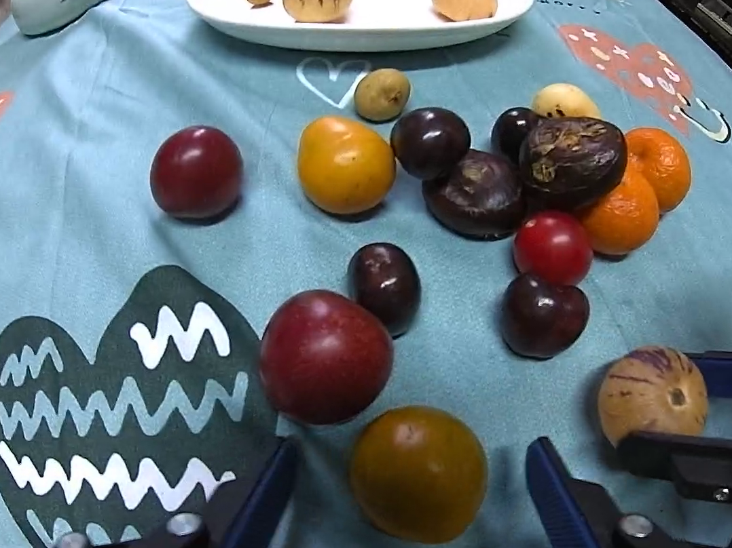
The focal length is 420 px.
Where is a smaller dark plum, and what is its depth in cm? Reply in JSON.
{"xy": [385, 288], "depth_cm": 13.0}
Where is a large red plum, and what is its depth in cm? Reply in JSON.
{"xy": [326, 365], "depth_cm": 10.8}
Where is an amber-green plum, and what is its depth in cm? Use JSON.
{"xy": [418, 473], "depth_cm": 10.1}
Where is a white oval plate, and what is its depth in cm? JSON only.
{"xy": [517, 5], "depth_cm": 21.8}
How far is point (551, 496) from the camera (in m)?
0.09
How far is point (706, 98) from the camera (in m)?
0.27
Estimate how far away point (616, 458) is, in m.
0.14
